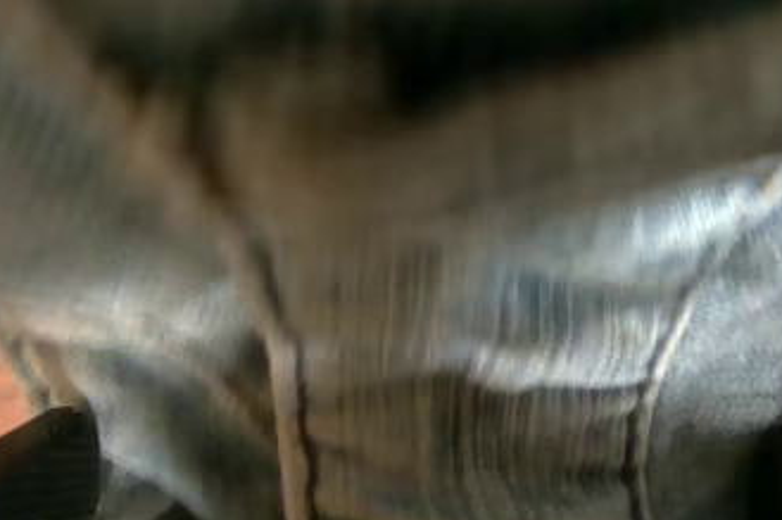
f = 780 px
- end effector lateral offset to the denim at (433, 333): right 0.001 m
- the denim at (433, 333) forward offset from the fingertips along the approach axis: 0.016 m
